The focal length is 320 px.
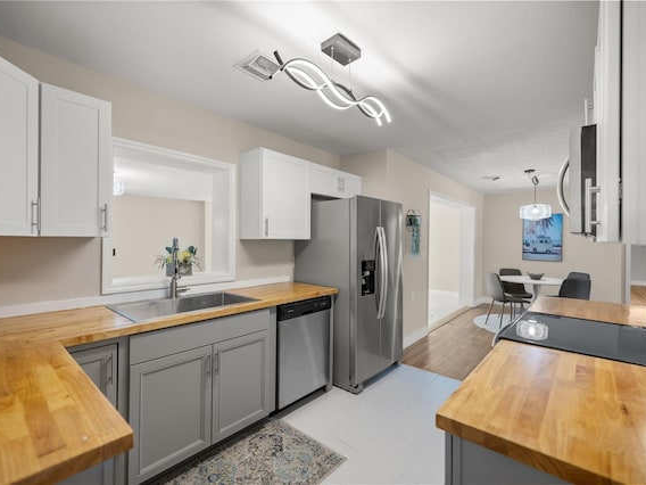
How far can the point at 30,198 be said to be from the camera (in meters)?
1.49

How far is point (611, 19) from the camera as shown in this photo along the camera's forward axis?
95 cm

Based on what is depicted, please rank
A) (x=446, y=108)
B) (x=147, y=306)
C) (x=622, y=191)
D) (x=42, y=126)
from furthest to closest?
(x=446, y=108), (x=147, y=306), (x=42, y=126), (x=622, y=191)

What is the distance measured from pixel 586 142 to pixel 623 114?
0.23 metres

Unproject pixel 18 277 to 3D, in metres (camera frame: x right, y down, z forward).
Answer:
(-1.74, 0.20, 1.74)

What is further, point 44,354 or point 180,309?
point 180,309

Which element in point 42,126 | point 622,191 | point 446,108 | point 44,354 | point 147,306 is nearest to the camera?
point 622,191

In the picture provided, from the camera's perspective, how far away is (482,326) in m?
5.16

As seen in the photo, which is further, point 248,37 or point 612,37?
point 248,37

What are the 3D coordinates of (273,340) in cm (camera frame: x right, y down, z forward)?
(-38, 74, 238)

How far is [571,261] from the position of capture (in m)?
6.41

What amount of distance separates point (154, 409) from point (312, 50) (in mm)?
2222

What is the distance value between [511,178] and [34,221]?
20.0 ft

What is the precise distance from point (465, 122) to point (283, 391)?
2816 millimetres

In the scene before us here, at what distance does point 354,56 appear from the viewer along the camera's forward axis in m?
1.82

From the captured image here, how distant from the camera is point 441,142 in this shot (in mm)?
3555

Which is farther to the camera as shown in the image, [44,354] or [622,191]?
[44,354]

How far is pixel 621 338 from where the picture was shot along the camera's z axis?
1.48 m

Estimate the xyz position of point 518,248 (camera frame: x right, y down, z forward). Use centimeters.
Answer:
(415, 14, 690)

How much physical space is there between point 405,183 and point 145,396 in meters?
3.61

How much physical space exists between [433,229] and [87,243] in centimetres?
774

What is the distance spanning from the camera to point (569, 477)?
66cm

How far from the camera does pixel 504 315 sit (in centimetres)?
589
